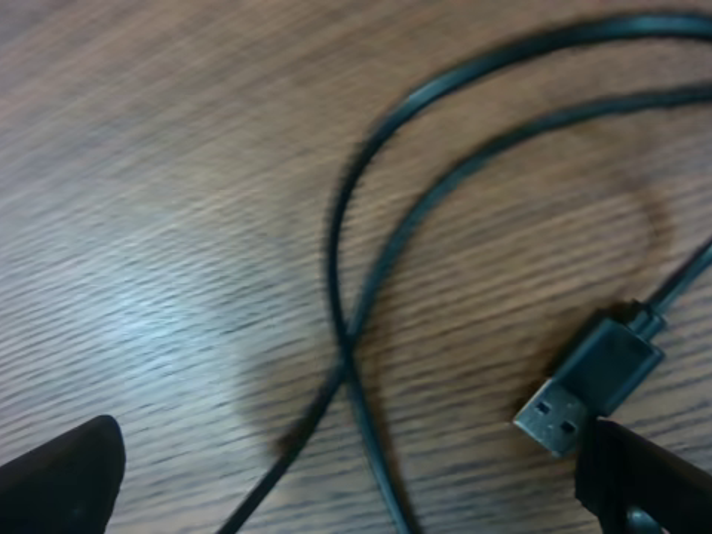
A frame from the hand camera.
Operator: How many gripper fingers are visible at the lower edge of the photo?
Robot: Two gripper fingers are visible.
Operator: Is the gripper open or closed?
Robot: The gripper is open, as its two dark fingers are well apart.
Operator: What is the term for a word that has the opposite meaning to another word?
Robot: An antonym
Operator: Depth of point 398,393 from the viewer?
Robot: Point 398,393 sits about 111 mm away.
Operator: Can you tell me which is farther away, point 39,37 or point 551,195?
Robot: Probably point 39,37.
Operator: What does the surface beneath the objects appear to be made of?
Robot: The surface appears to be made of wood or a wood-effect material.
Operator: Which is nearer to the camera, would you say: point 68,263 or the USB plug at 592,384?
Robot: It looks like the USB plug at 592,384 is nearer.
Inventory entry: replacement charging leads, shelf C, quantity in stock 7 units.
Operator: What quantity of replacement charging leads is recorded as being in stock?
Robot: 7 units
